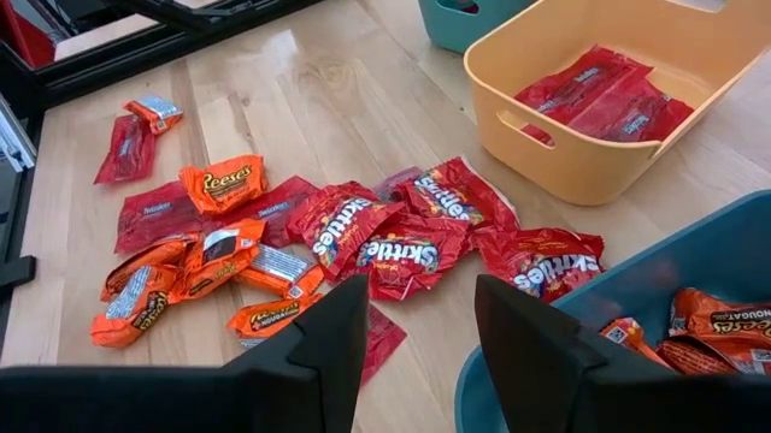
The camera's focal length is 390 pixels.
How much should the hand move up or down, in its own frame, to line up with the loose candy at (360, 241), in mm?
down: 55 millimeters
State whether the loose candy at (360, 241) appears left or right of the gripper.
left
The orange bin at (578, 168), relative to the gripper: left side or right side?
right
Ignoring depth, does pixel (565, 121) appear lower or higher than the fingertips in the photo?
higher
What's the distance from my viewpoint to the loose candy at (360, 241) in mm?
273 millimeters
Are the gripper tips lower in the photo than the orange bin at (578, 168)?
yes
